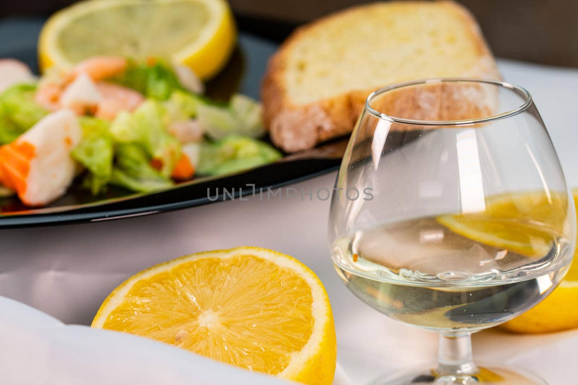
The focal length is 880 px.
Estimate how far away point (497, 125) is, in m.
0.24
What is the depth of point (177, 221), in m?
0.32
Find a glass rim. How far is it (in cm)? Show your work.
Position in the image: (448, 122)
Endpoints: (365, 104), (531, 100)
Span in the image = √((531 − 365)² + (104 − 100)²) = 166 px
Physical span ≈ 4.6 cm
Distance = focal length × physical span / span in the image = 880 × 4.6 / 166 = 24.4 cm
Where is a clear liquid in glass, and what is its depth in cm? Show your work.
Position in the image: (445, 274)
Endpoints: (334, 263), (556, 284)
Span in the image = √((556 − 334)² + (284 − 263)²) = 223 px
Physical span ≈ 6.2 cm
Distance = focal length × physical span / span in the image = 880 × 6.2 / 223 = 24.5 cm
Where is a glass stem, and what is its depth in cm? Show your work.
Position in the image: (455, 355)
Endpoints: (452, 333), (458, 374)
Span in the image = √((458 − 452)² + (374 − 333)²) = 41 px
Physical span ≈ 1.2 cm
Distance = focal length × physical span / span in the image = 880 × 1.2 / 41 = 25.8 cm
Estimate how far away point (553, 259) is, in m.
0.24
